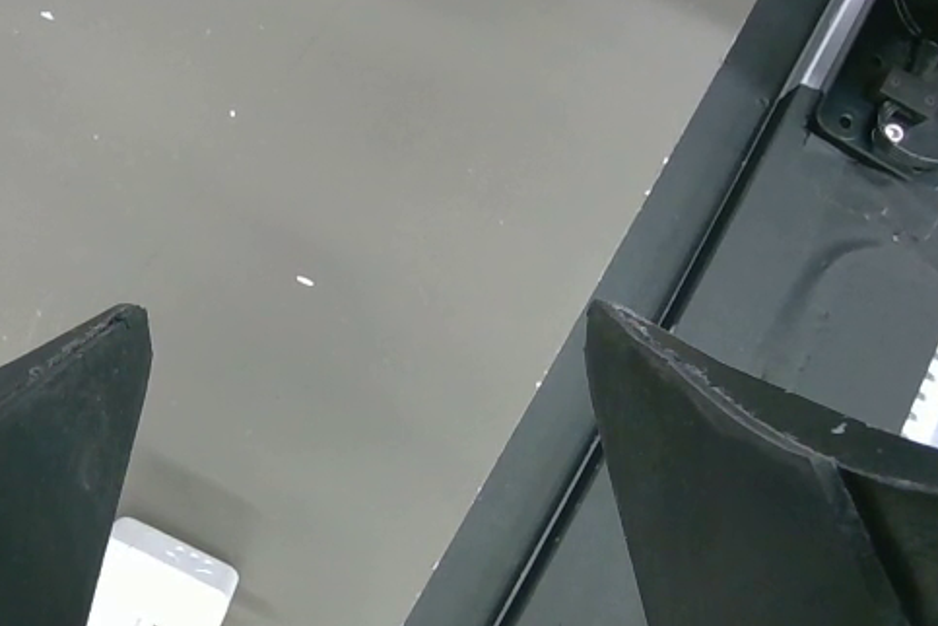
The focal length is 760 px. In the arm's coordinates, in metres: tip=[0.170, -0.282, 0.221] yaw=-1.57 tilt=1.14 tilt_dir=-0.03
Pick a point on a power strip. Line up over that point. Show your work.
Power strip: pixel (162, 593)
Going straight down, the gripper lands at: (345, 386)
Error right in the image ≈ -0.067 m
Error up in the image ≈ -0.078 m
Image right, in the arm's axes = (cos(yaw), sin(yaw)) = (cos(-1.57), sin(-1.57)) = (0.001, -1.000)
Image up, in the arm's axes = (-sin(yaw), cos(yaw)) = (1.000, 0.001)
Move = error right × image right + error up × image up = -0.067 × (0.001, -1.000) + (-0.078) × (1.000, 0.001) = (-0.078, 0.067) m
New position = tip + move = (0.170, -0.282) + (-0.078, 0.067) = (0.092, -0.215) m
Distance to move = √((-0.078)² + 0.067²) = 0.103 m
Lined up already (within 0.02 m)? 0.103 ≥ 0.02, so no
